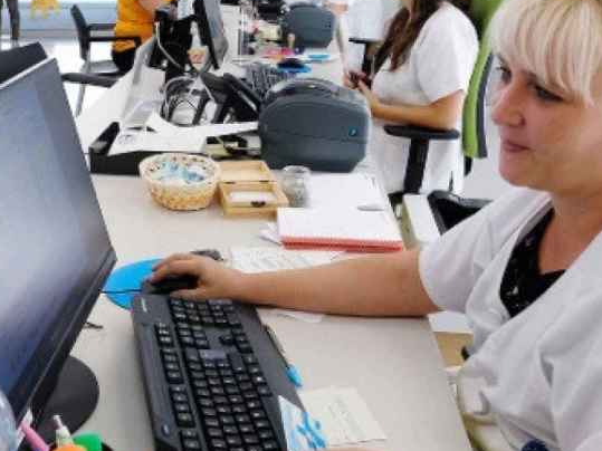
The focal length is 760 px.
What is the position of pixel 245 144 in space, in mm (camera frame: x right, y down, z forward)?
(-161, -233, 2160)

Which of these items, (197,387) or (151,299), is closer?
(197,387)

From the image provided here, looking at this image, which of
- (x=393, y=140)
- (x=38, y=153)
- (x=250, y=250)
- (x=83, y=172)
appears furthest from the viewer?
(x=393, y=140)

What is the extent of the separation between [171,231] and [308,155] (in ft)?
1.76

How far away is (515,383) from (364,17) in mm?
4639

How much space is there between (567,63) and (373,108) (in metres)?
2.07

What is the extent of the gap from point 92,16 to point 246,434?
8.61 meters

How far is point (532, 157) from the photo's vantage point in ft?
3.32

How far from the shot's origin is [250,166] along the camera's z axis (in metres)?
1.96

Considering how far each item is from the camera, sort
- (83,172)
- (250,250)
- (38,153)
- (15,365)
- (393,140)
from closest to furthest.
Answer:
(15,365) → (38,153) → (83,172) → (250,250) → (393,140)

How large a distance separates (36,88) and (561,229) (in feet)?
2.52

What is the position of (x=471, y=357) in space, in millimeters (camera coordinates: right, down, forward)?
(259, 202, 1204)

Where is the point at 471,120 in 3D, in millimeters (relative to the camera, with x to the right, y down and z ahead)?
(689, -432, 3154)

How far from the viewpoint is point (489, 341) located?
115 cm

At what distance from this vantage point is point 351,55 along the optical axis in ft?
17.2

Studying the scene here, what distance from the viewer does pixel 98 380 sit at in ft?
3.57

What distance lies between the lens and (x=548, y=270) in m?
1.14

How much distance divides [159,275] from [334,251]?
1.38 feet

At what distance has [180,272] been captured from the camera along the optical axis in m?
1.31

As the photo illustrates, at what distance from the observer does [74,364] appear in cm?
110

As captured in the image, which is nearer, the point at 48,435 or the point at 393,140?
the point at 48,435

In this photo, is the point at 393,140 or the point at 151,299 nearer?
the point at 151,299

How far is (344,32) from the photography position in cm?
482
